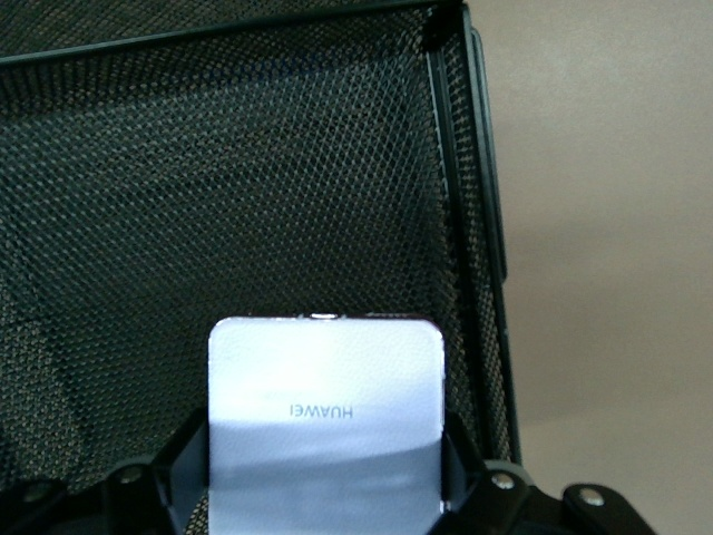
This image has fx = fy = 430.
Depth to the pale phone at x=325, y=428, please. about 129 mm
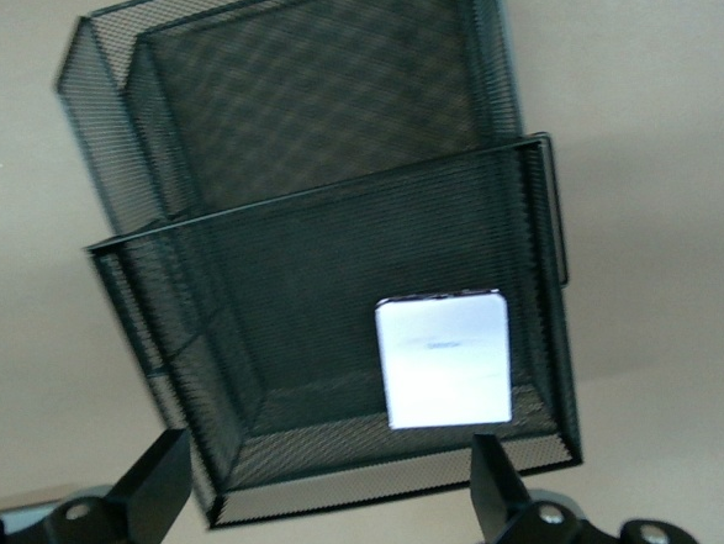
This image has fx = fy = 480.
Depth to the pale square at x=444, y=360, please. about 281 mm
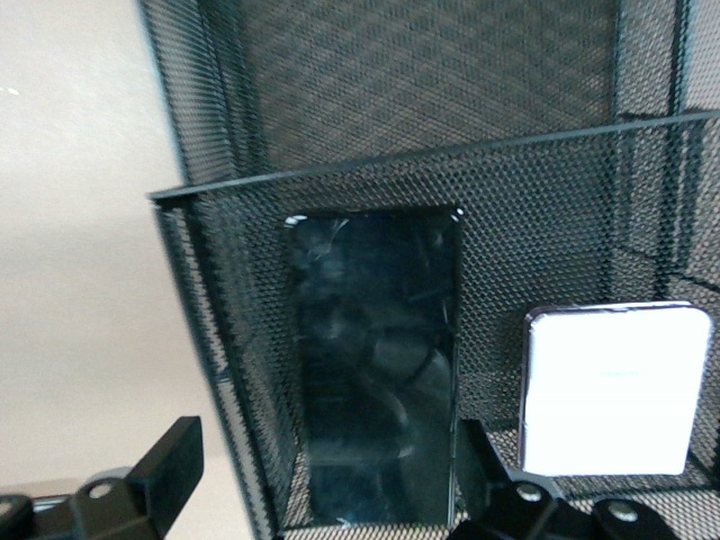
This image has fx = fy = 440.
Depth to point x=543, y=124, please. about 291 mm
